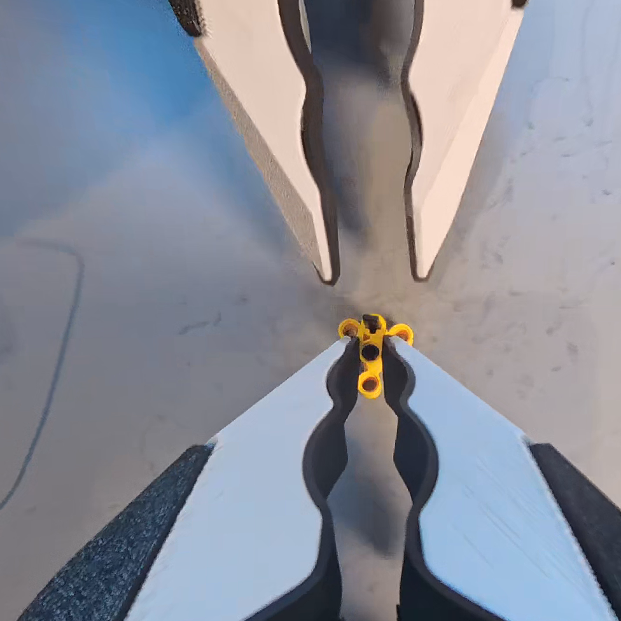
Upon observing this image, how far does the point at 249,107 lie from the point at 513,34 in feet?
0.200

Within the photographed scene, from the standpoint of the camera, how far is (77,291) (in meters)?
0.193

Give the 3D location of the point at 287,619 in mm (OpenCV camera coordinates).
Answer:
(-3, 41, 62)

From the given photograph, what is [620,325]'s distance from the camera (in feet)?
0.503

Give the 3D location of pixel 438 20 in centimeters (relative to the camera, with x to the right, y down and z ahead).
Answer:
(2.9, -5.9, 11.8)

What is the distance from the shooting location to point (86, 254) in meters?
0.197

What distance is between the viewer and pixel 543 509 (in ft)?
0.240

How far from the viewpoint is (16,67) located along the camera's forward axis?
22.8 centimetres

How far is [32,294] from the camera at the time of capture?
0.196 m

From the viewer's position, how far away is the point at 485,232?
172mm

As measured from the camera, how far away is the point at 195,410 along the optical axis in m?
0.171

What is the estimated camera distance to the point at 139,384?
0.178 m

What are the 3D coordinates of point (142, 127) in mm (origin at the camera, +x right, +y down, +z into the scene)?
(-58, -62, 210)
